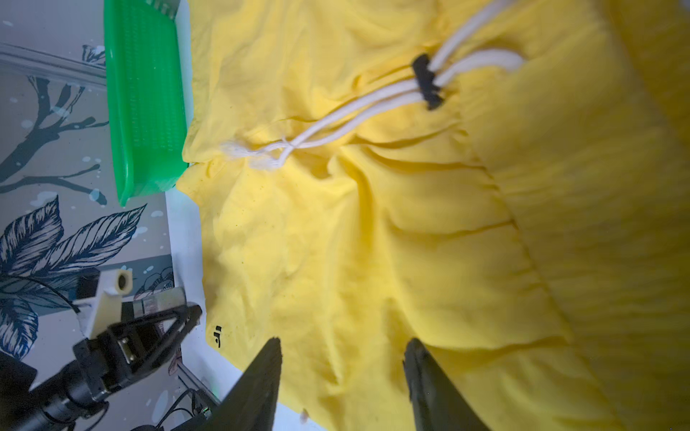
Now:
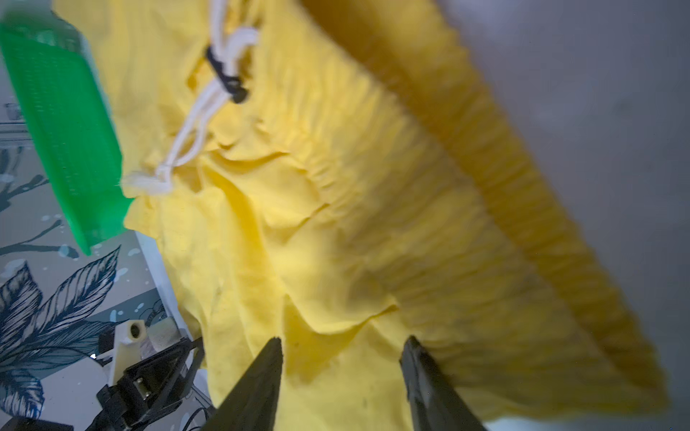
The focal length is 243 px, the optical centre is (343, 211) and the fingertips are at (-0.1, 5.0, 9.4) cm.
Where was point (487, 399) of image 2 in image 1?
out of view
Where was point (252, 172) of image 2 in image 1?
[412, 174]
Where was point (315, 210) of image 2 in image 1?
[487, 226]
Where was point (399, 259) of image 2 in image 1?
[600, 294]
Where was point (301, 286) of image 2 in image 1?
[431, 293]
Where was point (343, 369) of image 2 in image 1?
[468, 387]
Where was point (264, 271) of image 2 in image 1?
[367, 269]
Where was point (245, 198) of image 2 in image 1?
[372, 195]
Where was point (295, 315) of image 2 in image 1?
[400, 321]
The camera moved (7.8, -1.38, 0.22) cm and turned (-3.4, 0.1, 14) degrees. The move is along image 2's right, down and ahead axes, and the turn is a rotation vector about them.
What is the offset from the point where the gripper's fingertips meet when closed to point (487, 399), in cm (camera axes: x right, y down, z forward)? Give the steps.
Same point in image 1: out of view, so can't triangulate
Depth by eye ≈ 7.6 cm
Right of the camera ≈ 4.5 cm
Down from the camera ≈ 5.5 cm
Offset = (right, down, depth) − fingertips = (4.5, 5.5, 7.6) − (-0.1, 5.0, 9.4) = (4.6, 0.5, -1.8) cm
Is that point where the fingertips would close? maybe
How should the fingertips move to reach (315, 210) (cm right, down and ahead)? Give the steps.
Same point in image 1: (487, 226)
Lens distortion: small
Corrected for the turn = (487, 226) rotated by (3.4, -0.1, -14) degrees = (484, 176)
Parallax in x = 484 − 315 = 169 px
Pixels from centre = 484 − 343 = 141 px
Depth = (focal length × move right − pixels from centre × move ahead) ÷ parallax = (243 × 7.8 − 141 × 0.22) ÷ 169 = (1895.4 − 31.02) ÷ 169 = 1864.38 ÷ 169 = 11.0 cm
Right of the camera = (x − centre x) × depth ÷ focal length = (315 − 343) × 11.0 ÷ 243 = -1.3 cm
Down from the camera = (y − centre y) × depth ÷ focal length = (210 − 211) × 11.0 ÷ 243 = 0.0 cm
Offset = (right, down, depth) − fingertips = (-1.3, 0.0, 11.0) − (-0.1, 5.0, 9.4) = (-1.2, -5.0, 1.6) cm
Is that point where the fingertips would close? no
